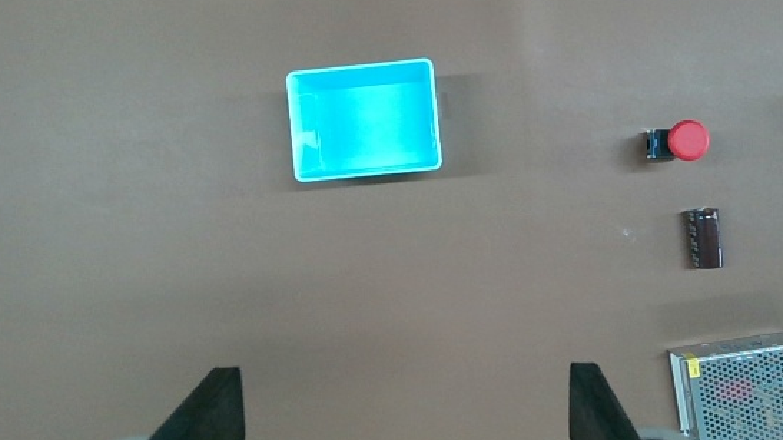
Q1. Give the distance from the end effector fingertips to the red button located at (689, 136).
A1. 0.440 metres

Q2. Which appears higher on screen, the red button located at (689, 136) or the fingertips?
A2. the red button located at (689, 136)

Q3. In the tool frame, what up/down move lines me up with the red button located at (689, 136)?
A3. 0.060 metres up

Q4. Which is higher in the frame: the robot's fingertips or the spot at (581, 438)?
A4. the robot's fingertips

